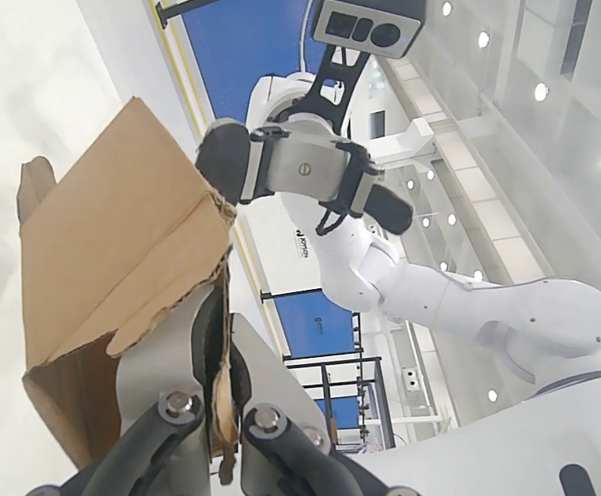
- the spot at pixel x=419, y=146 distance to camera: 251.3 inches.
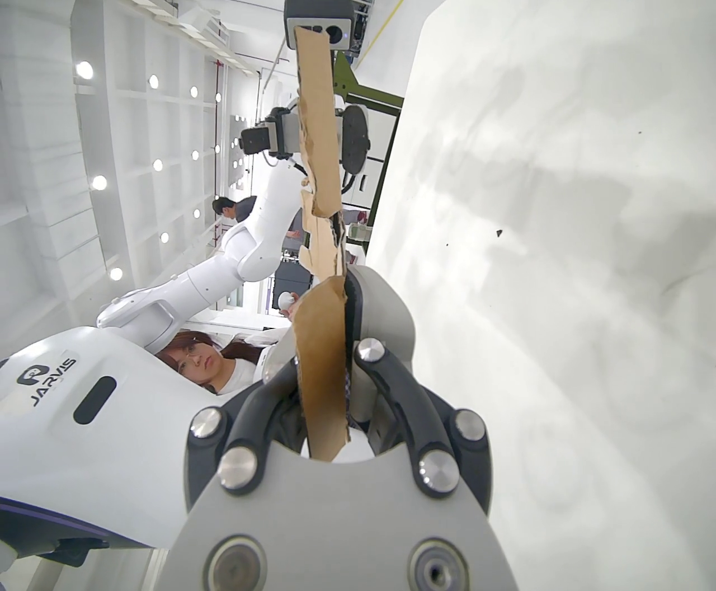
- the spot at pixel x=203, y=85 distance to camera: 214.1 inches.
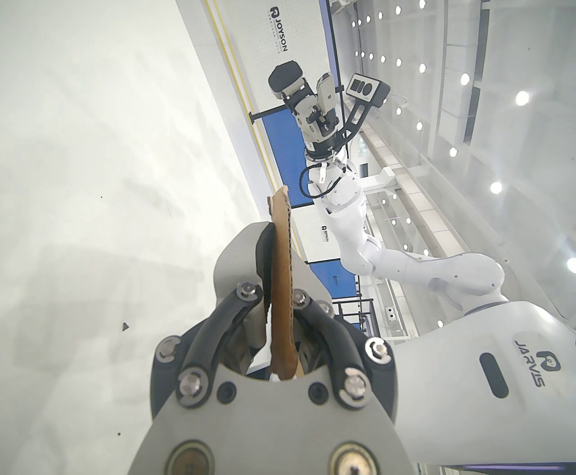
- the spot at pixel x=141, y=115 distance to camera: 10.9 inches.
